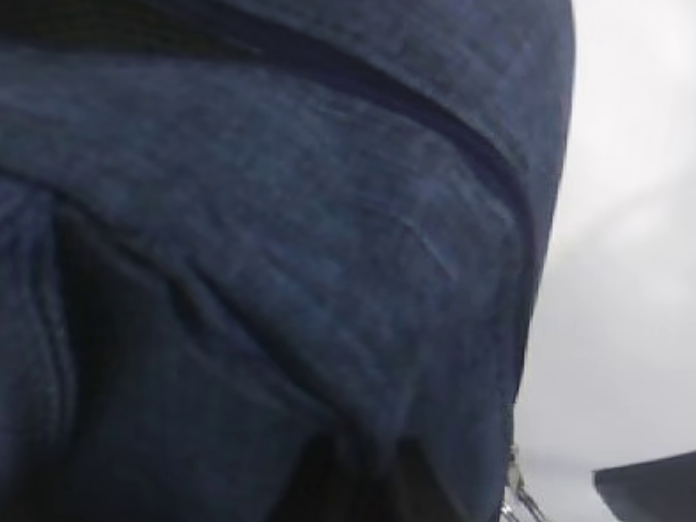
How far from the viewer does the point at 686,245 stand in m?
0.268

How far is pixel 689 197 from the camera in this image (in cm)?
27.6

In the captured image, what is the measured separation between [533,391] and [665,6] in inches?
6.10

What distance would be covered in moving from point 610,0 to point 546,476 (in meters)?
0.174

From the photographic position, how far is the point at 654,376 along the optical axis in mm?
248

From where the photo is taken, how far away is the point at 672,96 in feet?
0.964

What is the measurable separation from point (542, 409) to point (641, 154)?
9.5cm

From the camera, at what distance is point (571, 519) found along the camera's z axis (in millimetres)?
228

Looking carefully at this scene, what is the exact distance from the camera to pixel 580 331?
0.833 feet

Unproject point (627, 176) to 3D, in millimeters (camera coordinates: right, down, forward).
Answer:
(89, -27, 279)

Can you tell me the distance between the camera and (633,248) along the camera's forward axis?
0.267 m

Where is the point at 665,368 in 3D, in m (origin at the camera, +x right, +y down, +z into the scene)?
(0.090, 0.031, 0.249)

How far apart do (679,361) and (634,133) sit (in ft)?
0.261

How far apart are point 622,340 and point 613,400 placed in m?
0.019

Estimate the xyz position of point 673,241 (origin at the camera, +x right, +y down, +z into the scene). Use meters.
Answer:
(0.100, -0.006, 0.269)

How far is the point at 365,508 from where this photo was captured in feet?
0.329

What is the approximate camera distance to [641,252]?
0.874 ft

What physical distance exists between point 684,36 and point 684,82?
2.0 cm
